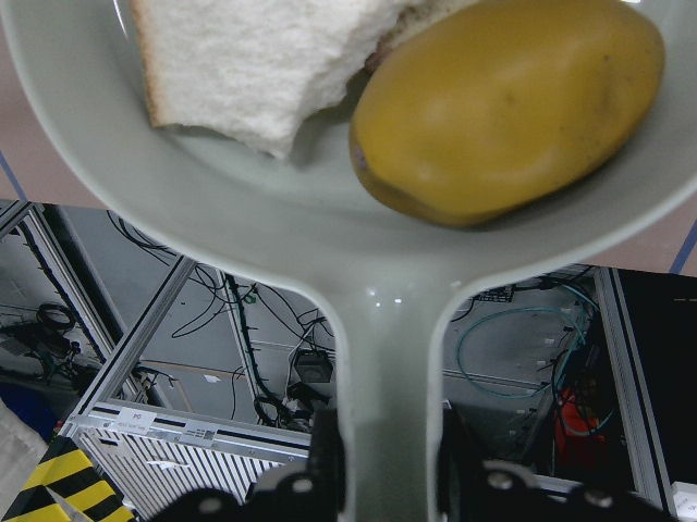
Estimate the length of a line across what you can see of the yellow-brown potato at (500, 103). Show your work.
Real size ≈ 9.0 cm
Edges: (354, 166), (661, 36)
Size in the image = sqrt((661 - 354)^2 + (166 - 36)^2) = 333 px
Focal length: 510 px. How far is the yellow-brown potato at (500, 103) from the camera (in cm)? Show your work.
Distance = focal length * real size / size in the image = 510 * 9.0 / 333 = 13.8 cm
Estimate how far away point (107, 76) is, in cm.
16.5
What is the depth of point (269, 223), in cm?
16.9
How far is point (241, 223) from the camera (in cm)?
16.3
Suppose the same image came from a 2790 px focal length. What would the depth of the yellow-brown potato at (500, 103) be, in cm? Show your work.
Distance = focal length * real size / size in the image = 2790 * 9.0 / 333 = 75.4 cm
